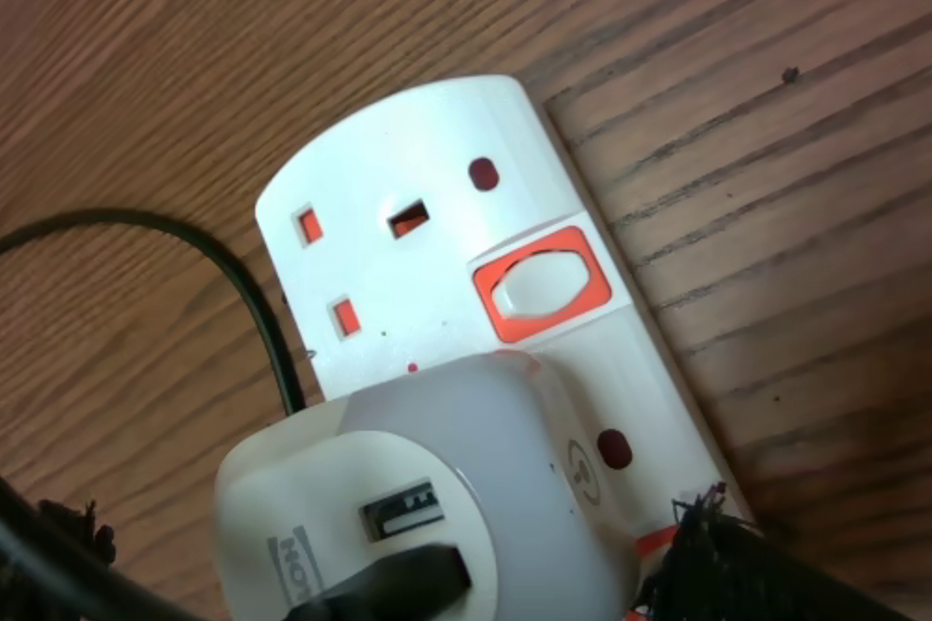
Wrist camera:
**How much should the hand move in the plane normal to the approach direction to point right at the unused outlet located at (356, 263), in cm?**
To center the unused outlet located at (356, 263) on the tool axis, the gripper moves 0.6 centimetres left and 2.9 centimetres up.

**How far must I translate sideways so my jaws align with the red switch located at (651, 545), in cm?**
It comes to 4.4 centimetres right.

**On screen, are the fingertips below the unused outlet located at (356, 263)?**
Yes.

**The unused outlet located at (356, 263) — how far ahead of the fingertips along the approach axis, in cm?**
About 4.7 centimetres, forward only.

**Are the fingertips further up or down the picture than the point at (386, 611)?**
In the picture, the fingertips appear further up.

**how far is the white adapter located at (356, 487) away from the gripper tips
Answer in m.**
About 0.013 metres from the white adapter located at (356, 487).

